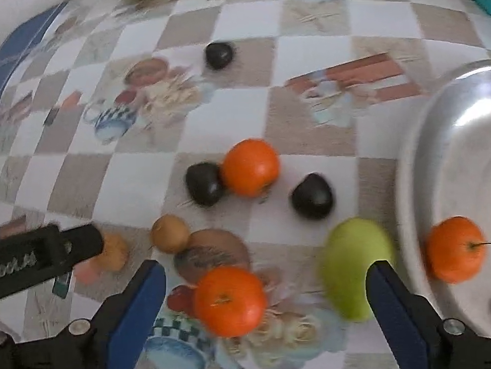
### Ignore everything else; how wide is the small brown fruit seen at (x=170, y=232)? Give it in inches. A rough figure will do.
1 in

